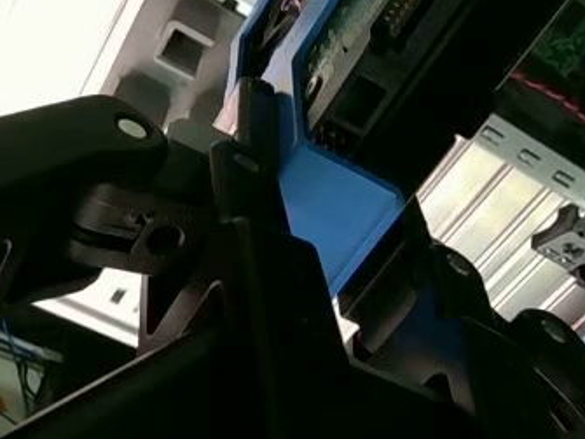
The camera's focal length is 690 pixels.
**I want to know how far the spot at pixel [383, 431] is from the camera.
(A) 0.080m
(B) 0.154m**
(A) 0.080m

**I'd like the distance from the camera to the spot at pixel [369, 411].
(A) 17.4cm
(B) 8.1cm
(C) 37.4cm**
(B) 8.1cm

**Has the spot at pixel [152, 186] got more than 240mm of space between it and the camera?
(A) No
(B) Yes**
(A) No

